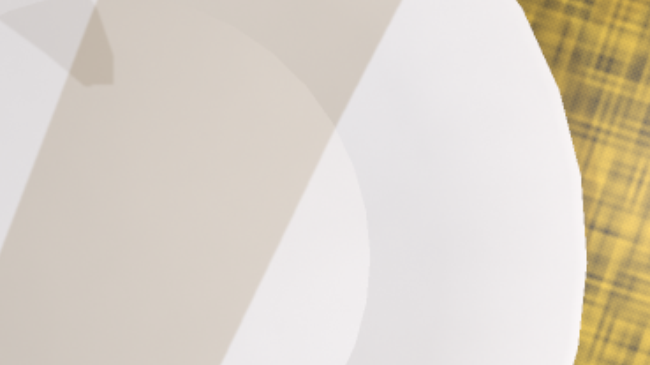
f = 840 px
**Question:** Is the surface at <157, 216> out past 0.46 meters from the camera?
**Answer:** nope

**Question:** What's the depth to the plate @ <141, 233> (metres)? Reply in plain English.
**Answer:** The scene depth at the plate @ <141, 233> is 0.235 meters.

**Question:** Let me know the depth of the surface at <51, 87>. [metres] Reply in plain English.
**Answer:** The surface at <51, 87> has a depth from the camera of 0.234 meters.

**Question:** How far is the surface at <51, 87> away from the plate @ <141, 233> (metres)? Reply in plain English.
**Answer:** The actual distance between the surface at <51, 87> and the plate @ <141, 233> is close to 0.047 meters.

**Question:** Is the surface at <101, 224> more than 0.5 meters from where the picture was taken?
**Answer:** nope

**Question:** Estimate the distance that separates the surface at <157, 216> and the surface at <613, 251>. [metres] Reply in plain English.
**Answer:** The direct distance between the surface at <157, 216> and the surface at <613, 251> works out to 0.130 meters.

